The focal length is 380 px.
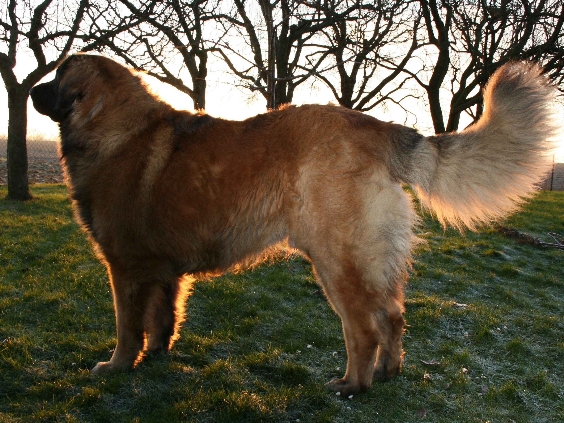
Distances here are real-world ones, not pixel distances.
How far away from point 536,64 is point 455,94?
365 inches

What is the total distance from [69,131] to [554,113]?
3.01 meters

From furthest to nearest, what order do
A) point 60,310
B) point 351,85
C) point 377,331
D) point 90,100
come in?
point 351,85 → point 60,310 → point 90,100 → point 377,331

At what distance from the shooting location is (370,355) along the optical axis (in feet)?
7.26

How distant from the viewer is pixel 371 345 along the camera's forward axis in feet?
7.16

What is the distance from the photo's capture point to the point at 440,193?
2.23 metres

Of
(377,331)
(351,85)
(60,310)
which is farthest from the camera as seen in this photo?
(351,85)

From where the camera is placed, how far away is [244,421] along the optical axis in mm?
2045

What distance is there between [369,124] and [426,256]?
12.0 feet

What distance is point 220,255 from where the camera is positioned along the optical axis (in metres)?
2.40

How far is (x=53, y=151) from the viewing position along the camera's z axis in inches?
805

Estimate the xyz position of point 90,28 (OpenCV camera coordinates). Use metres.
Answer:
(-3.14, -3.01, 6.28)

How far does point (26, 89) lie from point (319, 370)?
24.3ft

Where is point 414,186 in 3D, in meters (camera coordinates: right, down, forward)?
(0.80, -0.15, 2.25)

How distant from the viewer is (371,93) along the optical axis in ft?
34.3

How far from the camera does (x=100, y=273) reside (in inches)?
157

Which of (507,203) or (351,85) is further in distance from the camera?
(351,85)

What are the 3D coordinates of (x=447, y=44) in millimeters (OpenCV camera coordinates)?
(4244, -4282, 9613)

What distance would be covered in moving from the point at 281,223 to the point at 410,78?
10.8 m

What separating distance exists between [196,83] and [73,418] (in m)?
7.37

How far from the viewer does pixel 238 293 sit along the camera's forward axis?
373 centimetres

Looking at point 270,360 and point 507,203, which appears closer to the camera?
point 507,203

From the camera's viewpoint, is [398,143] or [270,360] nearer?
[398,143]
